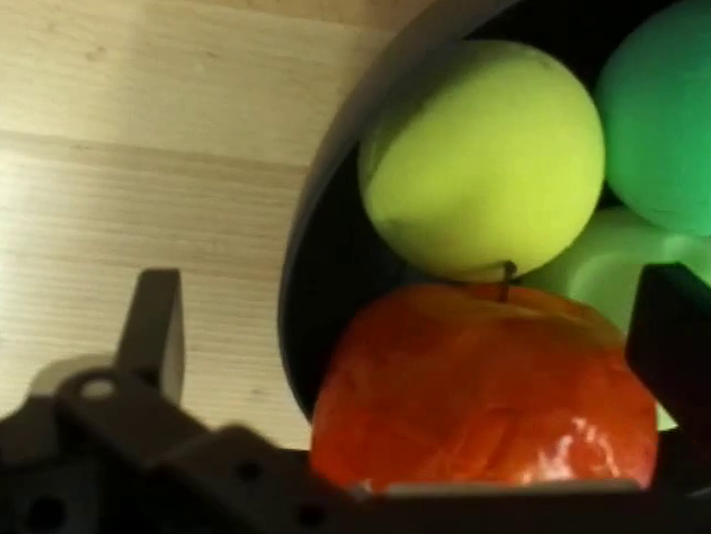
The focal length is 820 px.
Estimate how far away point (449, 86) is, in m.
0.182
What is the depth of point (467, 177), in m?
0.186
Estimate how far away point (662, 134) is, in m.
0.189
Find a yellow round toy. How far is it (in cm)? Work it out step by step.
Position in the image: (484, 143)
Edges: (390, 246), (584, 87)
Apparent span = √((584 − 390)² + (246 − 87)²) = 251 px
Real span ≈ 5.8 cm
Depth = focal length × real span ÷ apparent span = 820 × 5.8 ÷ 251 = 18.9 cm
